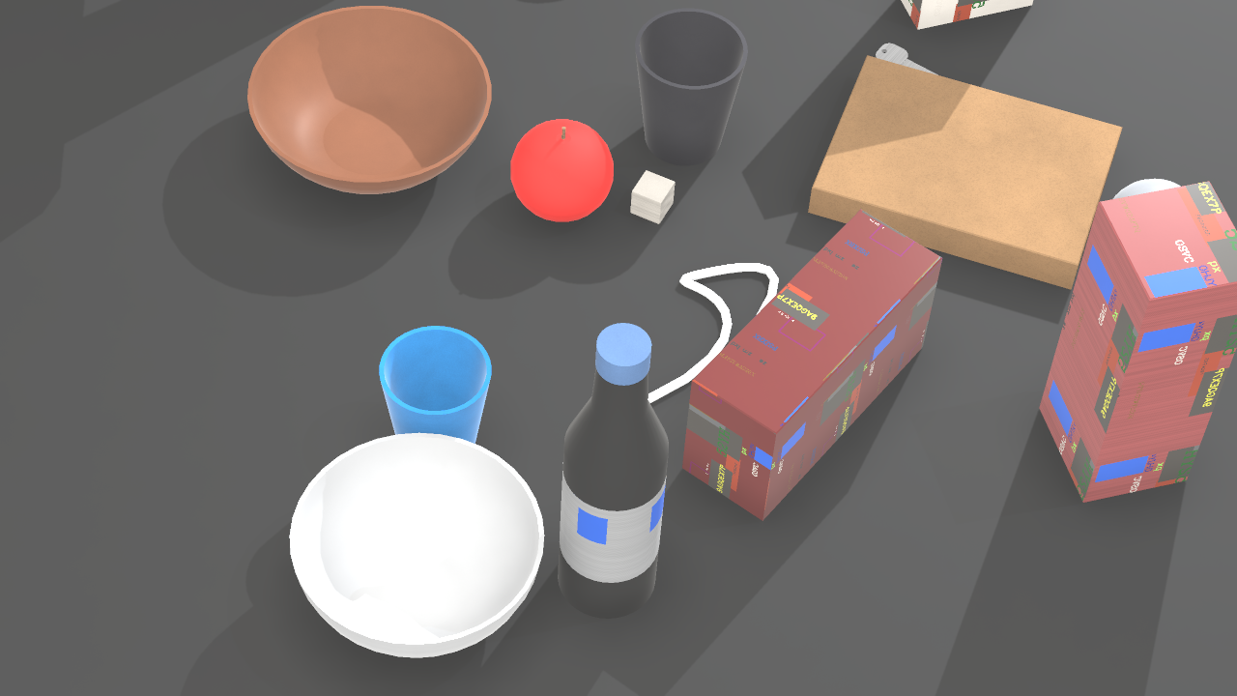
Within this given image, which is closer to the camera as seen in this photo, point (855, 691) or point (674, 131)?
point (855, 691)

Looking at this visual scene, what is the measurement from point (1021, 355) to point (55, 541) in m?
0.633

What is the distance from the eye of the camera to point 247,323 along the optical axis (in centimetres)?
169.7

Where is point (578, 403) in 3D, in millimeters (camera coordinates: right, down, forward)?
(-26, 36, 1669)

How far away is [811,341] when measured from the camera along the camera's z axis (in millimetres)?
1590

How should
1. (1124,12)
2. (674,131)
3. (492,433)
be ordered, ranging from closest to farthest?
(492,433) → (674,131) → (1124,12)

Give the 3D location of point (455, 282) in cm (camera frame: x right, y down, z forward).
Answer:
(-10.8, -4.3, 172.6)

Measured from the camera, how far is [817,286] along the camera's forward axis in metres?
1.617

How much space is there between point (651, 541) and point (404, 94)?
1.474 ft

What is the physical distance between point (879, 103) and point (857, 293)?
0.238 meters

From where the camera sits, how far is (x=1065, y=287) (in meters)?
1.745

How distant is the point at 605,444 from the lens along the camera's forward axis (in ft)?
4.745

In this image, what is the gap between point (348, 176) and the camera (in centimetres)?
177.3

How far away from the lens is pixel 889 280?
63.87 inches

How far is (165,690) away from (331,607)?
108 mm

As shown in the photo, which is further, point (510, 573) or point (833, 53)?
point (833, 53)

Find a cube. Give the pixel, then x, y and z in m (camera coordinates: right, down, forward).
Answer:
(652,197), at (0.023, -0.102, 1.751)

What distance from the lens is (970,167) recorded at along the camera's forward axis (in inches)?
69.84
